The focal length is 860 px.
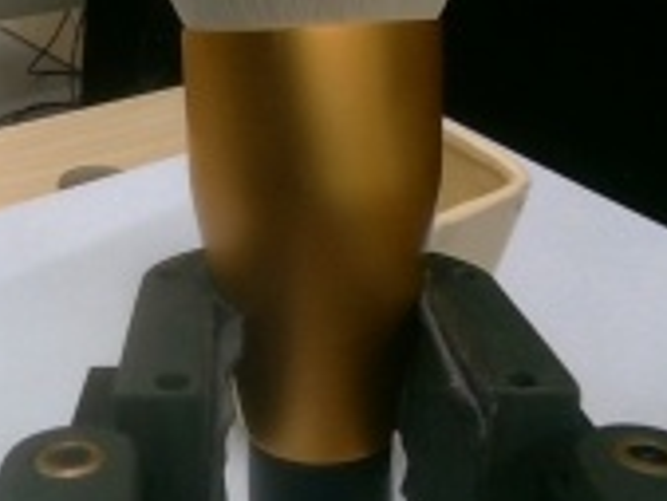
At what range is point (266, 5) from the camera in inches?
2.82

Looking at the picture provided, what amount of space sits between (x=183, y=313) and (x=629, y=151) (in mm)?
787

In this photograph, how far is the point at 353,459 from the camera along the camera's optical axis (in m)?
0.087

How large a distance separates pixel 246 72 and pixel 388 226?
0.019m

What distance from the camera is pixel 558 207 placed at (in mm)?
533

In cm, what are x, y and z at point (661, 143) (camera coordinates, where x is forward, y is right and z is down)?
(79.0, 28.3, -9.3)

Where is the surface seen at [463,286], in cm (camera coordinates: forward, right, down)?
(8.5, 1.2, 0.3)

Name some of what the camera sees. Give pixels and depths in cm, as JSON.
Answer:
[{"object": "gold ferrule", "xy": [313, 230], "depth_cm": 7.6}]

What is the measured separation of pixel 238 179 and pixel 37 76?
6.474ft

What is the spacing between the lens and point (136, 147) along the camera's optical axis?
50.9cm

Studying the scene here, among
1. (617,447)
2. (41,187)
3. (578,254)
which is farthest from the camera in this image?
(578,254)

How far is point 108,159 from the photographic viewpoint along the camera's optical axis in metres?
0.490

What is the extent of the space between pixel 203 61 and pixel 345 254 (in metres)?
0.021

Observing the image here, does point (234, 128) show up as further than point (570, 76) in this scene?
No

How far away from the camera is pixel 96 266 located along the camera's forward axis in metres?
0.371

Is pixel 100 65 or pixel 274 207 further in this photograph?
pixel 100 65

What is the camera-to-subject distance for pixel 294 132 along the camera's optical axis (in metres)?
0.074

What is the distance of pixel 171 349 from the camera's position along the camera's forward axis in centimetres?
7.2
